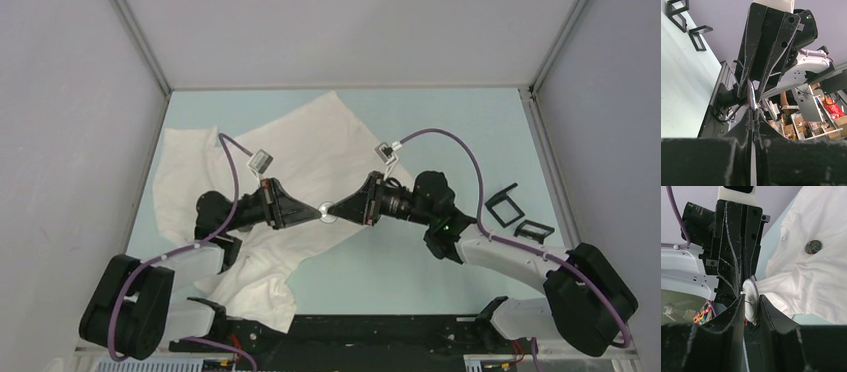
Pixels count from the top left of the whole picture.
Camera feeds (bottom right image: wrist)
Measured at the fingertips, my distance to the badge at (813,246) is 31.6 cm.
